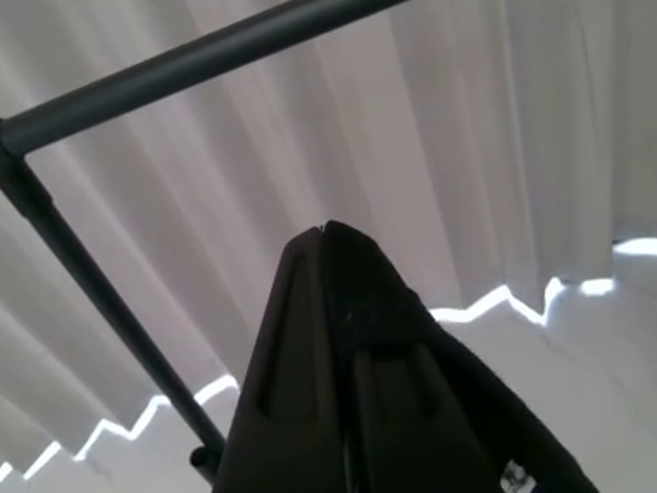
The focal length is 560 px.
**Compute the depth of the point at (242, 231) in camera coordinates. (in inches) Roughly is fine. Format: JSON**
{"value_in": 45}

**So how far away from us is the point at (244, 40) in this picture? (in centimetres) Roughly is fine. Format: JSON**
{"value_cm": 31}

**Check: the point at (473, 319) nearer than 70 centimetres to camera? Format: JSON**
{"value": false}

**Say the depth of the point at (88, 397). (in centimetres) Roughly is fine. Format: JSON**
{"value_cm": 137}

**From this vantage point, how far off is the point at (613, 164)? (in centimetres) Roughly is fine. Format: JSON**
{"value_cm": 129}

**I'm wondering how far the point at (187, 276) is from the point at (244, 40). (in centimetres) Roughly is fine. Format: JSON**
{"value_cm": 92}

